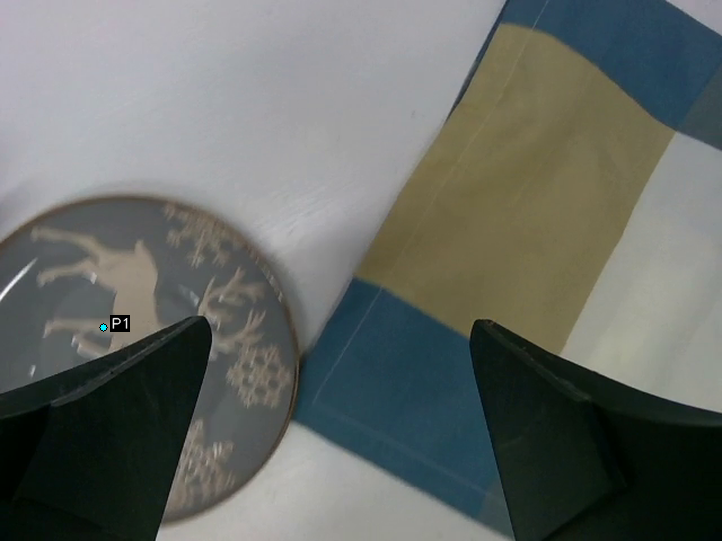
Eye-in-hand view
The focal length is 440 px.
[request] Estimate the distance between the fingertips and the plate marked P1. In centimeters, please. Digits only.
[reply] 21.7
